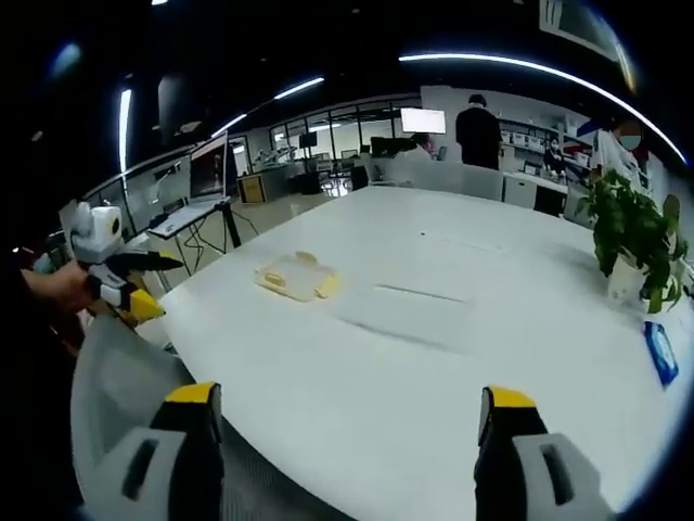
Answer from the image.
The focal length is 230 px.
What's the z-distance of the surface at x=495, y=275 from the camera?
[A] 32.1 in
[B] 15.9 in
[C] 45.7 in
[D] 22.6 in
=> [B] 15.9 in
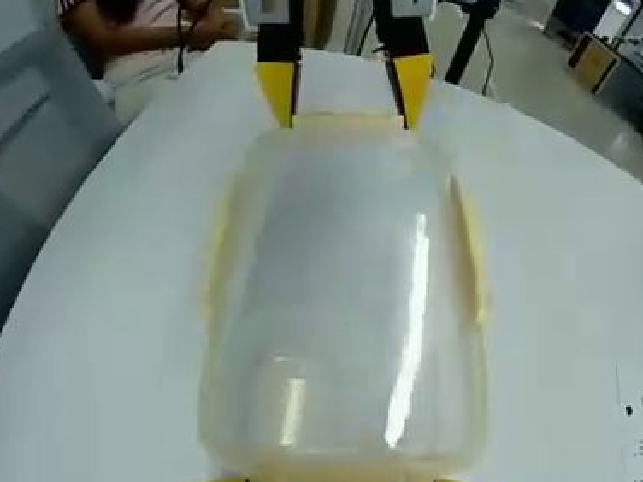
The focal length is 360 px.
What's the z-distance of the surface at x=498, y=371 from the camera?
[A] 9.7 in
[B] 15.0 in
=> [A] 9.7 in
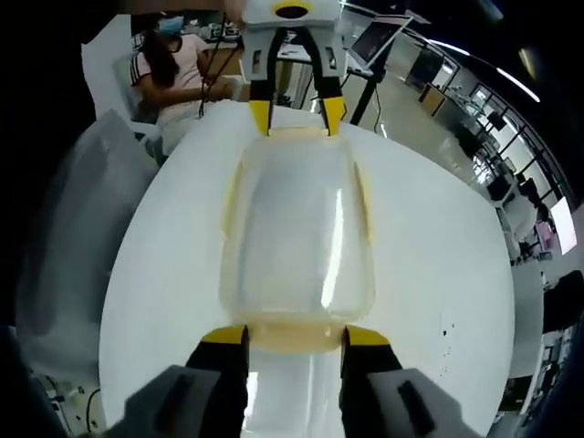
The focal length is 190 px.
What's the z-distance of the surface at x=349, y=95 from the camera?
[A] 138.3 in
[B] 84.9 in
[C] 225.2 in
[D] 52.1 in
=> [B] 84.9 in
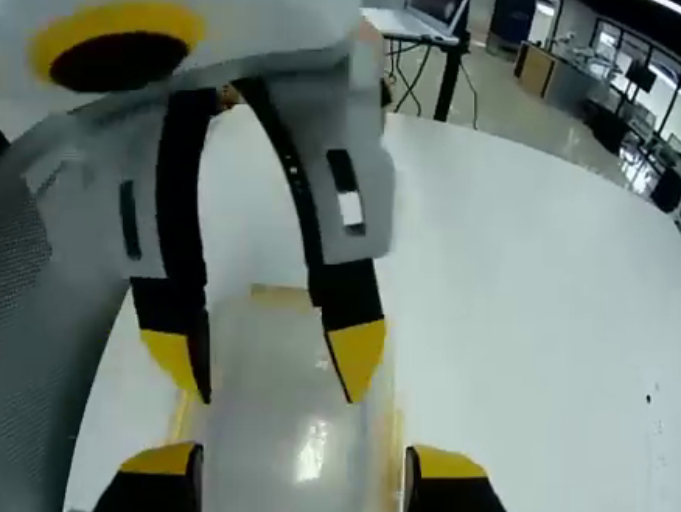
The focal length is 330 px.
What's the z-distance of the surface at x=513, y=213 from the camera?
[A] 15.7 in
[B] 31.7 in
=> [A] 15.7 in
